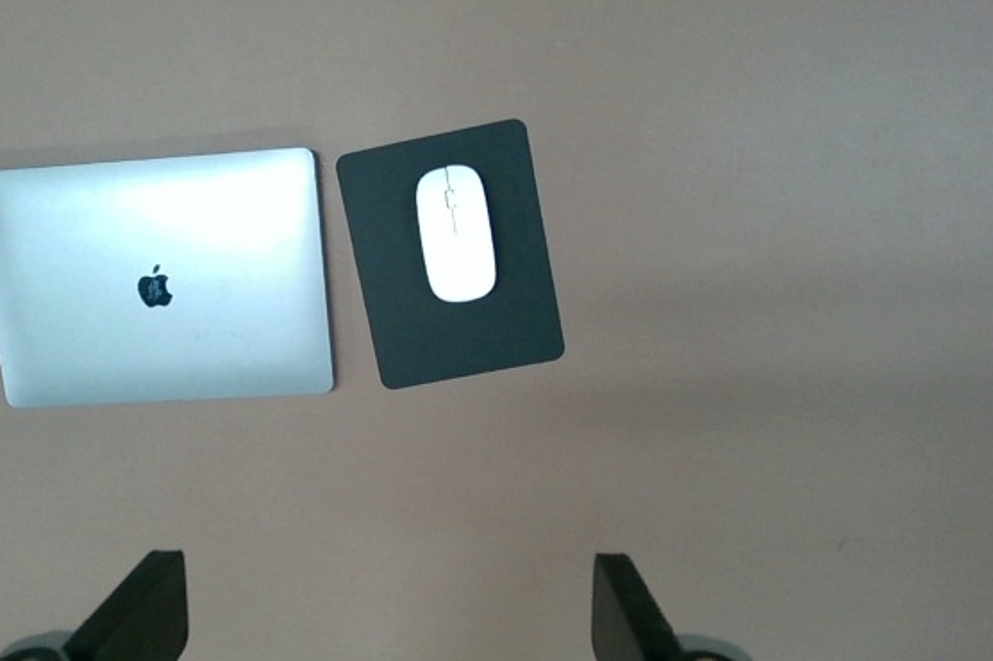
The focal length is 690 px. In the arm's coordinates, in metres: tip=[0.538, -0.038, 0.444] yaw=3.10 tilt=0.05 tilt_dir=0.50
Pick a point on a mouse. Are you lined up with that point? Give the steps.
Mouse: pixel (456, 240)
Spot straight below the gripper: (444, 339)
Gap right in the picture ≈ 0.011 m
Gap up in the picture ≈ 0.086 m
Picture right, in the arm's axes = (cos(yaw), sin(yaw)) = (cos(3.10), sin(3.10)) = (-0.999, 0.042)
Picture up, in the arm's axes = (-sin(yaw), cos(yaw)) = (-0.042, -0.999)
Move = gap right × picture right + gap up × picture up = 0.011 × (-0.999, 0.042) + 0.086 × (-0.042, -0.999) = (-0.015, -0.085) m
New position = tip + move = (0.538, -0.038) + (-0.015, -0.085) = (0.523, -0.123) m
Distance to move = √((-0.015)² + (-0.085)²) = 0.086 m
Lined up (within 0.02 m)? 0.086 ≥ 0.02, so no
